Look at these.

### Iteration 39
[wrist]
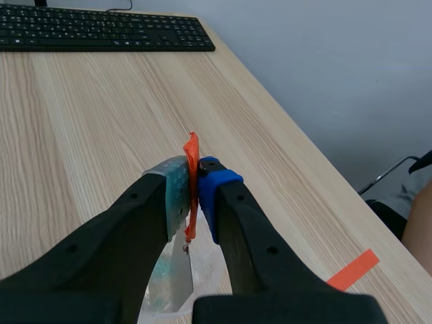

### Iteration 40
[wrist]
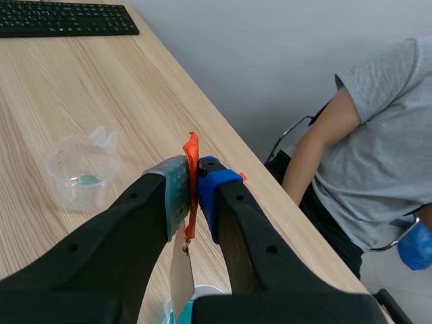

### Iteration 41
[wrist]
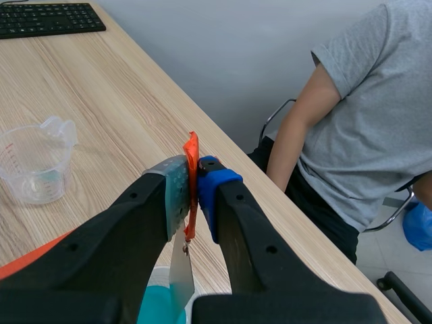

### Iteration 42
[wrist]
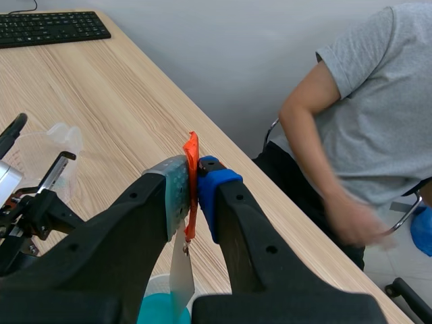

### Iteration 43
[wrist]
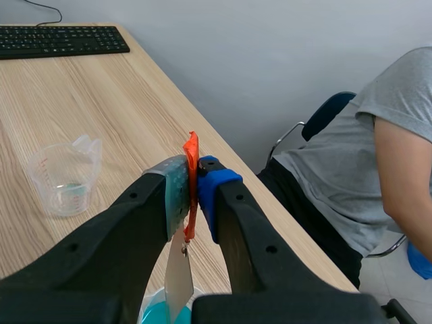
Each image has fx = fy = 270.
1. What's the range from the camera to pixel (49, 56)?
Depth: 0.633m.
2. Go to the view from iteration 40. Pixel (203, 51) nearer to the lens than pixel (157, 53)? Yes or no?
no
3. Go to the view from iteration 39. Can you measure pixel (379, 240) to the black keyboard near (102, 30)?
Somewhere around 0.586m.
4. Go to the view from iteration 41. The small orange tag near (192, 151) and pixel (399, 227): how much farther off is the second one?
About 1.450m further away.
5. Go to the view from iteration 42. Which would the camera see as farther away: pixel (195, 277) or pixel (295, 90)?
Pixel (295, 90) is more distant.
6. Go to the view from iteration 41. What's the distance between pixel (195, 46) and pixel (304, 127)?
The distance is about 0.447m.
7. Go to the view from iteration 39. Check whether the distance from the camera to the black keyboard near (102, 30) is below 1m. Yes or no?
yes
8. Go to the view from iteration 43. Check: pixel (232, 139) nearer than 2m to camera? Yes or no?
yes
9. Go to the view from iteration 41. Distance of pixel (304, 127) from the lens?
Depth: 0.710m.
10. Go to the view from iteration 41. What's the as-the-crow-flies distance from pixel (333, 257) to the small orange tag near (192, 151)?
0.456m or so.
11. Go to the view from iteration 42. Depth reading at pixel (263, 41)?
Looks like 0.839m.
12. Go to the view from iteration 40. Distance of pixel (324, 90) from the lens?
Approximately 0.943m.
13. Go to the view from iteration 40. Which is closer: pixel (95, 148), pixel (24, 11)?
Pretty sure it's pixel (95, 148).
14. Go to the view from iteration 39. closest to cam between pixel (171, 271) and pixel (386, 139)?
Going with pixel (171, 271).
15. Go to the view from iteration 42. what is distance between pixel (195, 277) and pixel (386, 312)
About 0.329m apart.
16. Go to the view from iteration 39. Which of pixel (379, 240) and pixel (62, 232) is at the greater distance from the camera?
I think pixel (379, 240).
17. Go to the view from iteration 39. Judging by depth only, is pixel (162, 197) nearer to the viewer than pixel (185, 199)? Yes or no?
yes
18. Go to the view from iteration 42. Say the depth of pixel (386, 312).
Looks like 0.435m.
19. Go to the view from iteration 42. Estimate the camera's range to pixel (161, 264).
Depth: 0.388m.
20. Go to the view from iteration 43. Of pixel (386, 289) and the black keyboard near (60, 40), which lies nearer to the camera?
It's the black keyboard near (60, 40).
